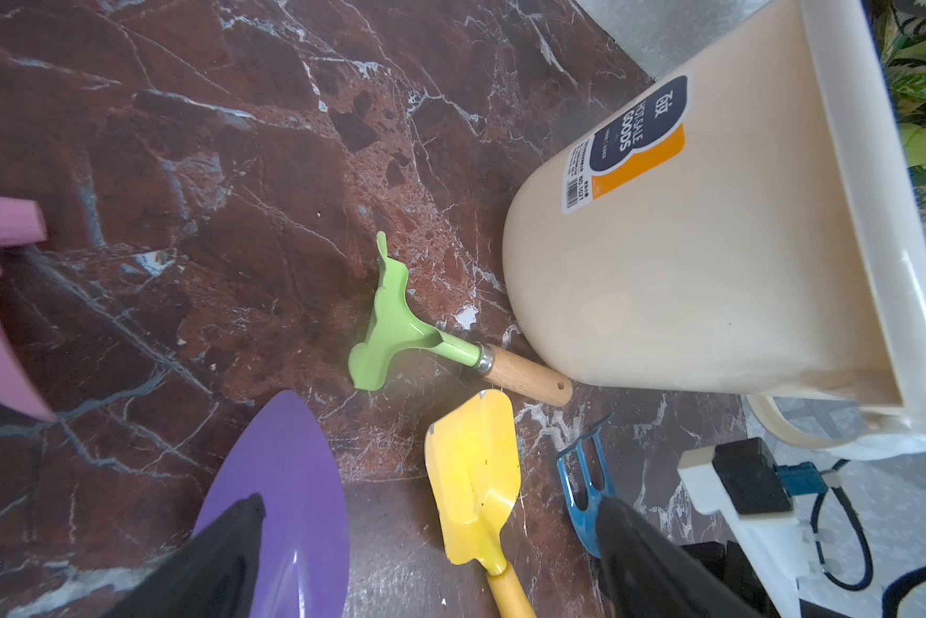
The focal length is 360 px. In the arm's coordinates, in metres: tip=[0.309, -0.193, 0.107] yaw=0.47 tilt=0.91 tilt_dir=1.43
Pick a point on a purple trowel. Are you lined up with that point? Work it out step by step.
Purple trowel: at (279, 463)
Going straight down, the gripper lands at: (317, 470)
Error right in the image ≈ -0.018 m
Error up in the image ≈ 0.005 m
Image right, in the arm's axes = (cos(yaw), sin(yaw)) = (cos(0.47), sin(0.47)) = (0.892, 0.453)
Image up, in the arm's axes = (-sin(yaw), cos(yaw)) = (-0.453, 0.892)
Move = error right × image right + error up × image up = -0.018 × (0.892, 0.453) + 0.005 × (-0.453, 0.892) = (-0.018, -0.004) m
Target = tip + move = (0.309, -0.193) + (-0.018, -0.004) = (0.291, -0.197) m
Length of the move = √((-0.018)² + (-0.004)²) = 0.018 m
Lined up (within 0.02 m)? 0.018 < 0.02, so yes
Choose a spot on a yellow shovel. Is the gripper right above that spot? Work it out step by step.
Yellow shovel: at (473, 463)
Going straight down, the gripper lands at: (317, 470)
Error right in the image ≈ 0.097 m
Error up in the image ≈ -0.006 m
Image right, in the arm's axes = (cos(yaw), sin(yaw)) = (cos(0.47), sin(0.47)) = (0.892, 0.453)
Image up, in the arm's axes = (-sin(yaw), cos(yaw)) = (-0.453, 0.892)
Move = error right × image right + error up × image up = 0.097 × (0.892, 0.453) + (-0.006) × (-0.453, 0.892) = (0.089, 0.039) m
Target = tip + move = (0.309, -0.193) + (0.089, 0.039) = (0.398, -0.154) m
Length of the move = √(0.089² + 0.039²) = 0.097 m
Lined up (within 0.02 m)? 0.097 ≥ 0.02, so no
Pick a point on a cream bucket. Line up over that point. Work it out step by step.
Cream bucket: at (715, 258)
Going straight down, the gripper lands at: (317, 470)
Error right in the image ≈ 0.118 m
Error up in the image ≈ 0.082 m
Image right, in the arm's axes = (cos(yaw), sin(yaw)) = (cos(0.47), sin(0.47)) = (0.892, 0.453)
Image up, in the arm's axes = (-sin(yaw), cos(yaw)) = (-0.453, 0.892)
Move = error right × image right + error up × image up = 0.118 × (0.892, 0.453) + 0.082 × (-0.453, 0.892) = (0.068, 0.127) m
Target = tip + move = (0.309, -0.193) + (0.068, 0.127) = (0.377, -0.066) m
Length of the move = √(0.068² + 0.127²) = 0.144 m
Already lined up (within 0.02 m)? 0.144 ≥ 0.02, so no
